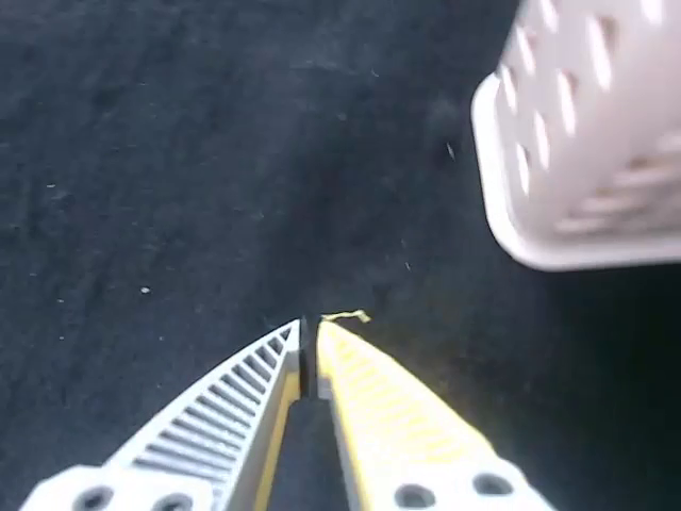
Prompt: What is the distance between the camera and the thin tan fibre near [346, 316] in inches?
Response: The thin tan fibre near [346, 316] appears at a camera distance of 6.1 inches.

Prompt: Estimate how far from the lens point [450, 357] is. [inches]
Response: From where the picture was taken, point [450, 357] is about 5.8 inches away.

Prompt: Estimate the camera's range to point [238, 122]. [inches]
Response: Seen from the camera, point [238, 122] lies at a depth of 6.9 inches.

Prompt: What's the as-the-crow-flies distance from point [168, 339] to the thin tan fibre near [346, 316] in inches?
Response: The distance of point [168, 339] from the thin tan fibre near [346, 316] is about 2.3 inches.

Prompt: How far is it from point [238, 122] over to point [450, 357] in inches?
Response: A string stretched from point [238, 122] to point [450, 357] would measure 4.3 inches.

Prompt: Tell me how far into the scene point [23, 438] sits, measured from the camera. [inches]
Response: The range from the camera to point [23, 438] is 6.0 inches.

